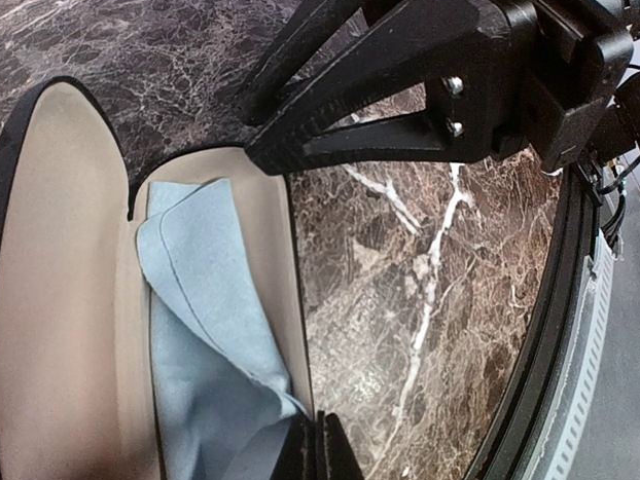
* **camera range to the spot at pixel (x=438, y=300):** 17.6 cm
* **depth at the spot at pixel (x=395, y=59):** 7.3 cm
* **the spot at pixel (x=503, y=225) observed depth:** 22.1 cm
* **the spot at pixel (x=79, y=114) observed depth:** 8.2 cm
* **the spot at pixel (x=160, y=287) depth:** 10.9 cm
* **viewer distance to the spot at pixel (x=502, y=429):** 17.3 cm
